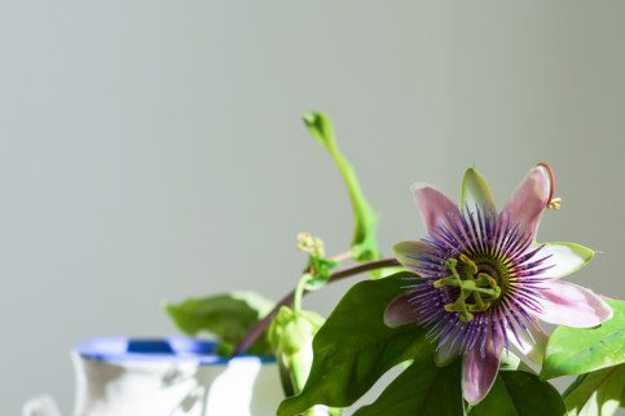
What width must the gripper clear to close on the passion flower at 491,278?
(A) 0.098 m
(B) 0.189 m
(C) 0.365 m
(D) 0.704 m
A
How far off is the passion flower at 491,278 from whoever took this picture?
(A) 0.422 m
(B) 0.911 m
B
